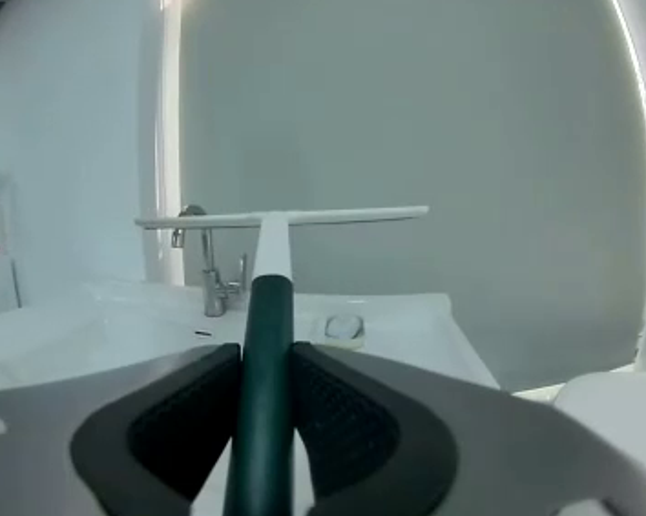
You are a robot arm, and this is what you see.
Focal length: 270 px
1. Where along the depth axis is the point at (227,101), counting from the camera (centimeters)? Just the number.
71
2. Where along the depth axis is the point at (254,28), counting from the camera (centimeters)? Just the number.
64
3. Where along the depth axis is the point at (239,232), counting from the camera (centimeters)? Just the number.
78
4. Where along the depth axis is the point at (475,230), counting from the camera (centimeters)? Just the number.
69
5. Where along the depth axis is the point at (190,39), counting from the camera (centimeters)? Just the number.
67
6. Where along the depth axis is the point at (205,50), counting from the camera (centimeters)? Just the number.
68
